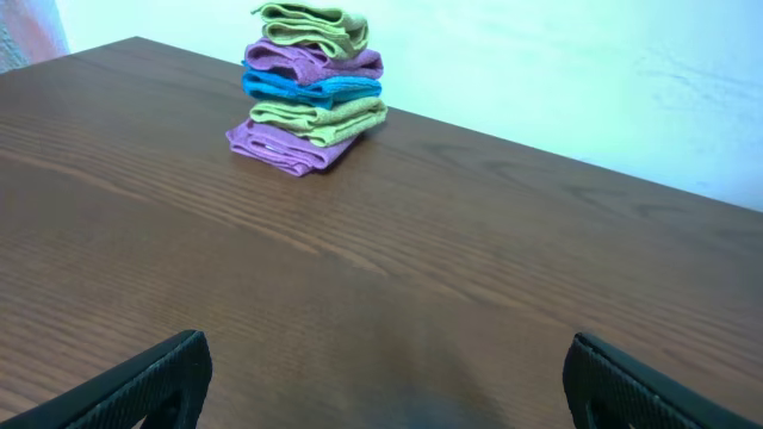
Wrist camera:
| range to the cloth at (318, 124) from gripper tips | 35.9cm |
